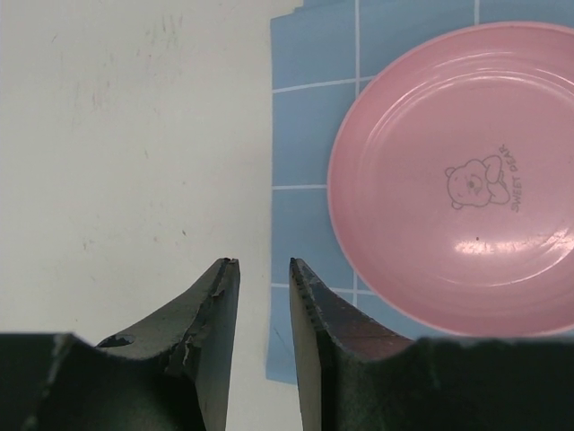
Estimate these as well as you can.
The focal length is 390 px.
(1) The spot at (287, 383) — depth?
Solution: The depth is 330 mm.
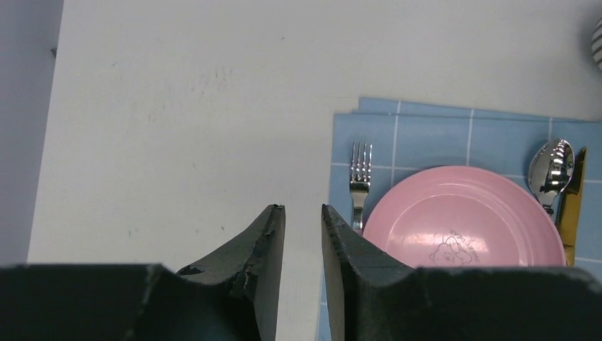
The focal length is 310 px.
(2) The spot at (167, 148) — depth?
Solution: The depth is 411 mm.
